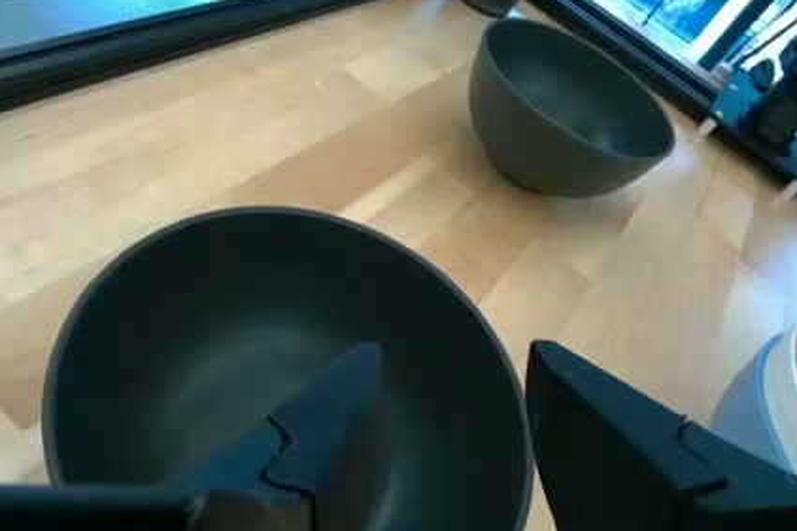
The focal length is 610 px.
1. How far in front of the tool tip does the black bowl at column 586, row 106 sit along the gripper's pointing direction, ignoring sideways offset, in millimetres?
405 mm.
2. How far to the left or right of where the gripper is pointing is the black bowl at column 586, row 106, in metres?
Right by 0.14 m.
